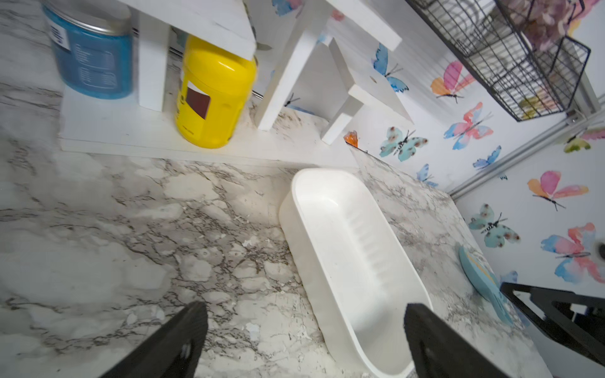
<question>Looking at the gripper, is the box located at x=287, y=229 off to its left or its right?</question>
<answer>left</answer>
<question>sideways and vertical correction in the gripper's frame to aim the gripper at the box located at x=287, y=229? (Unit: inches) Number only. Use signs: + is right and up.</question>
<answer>(-0.9, -3.2)</answer>
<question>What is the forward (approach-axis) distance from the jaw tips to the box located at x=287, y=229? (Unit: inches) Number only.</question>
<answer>6.7</answer>
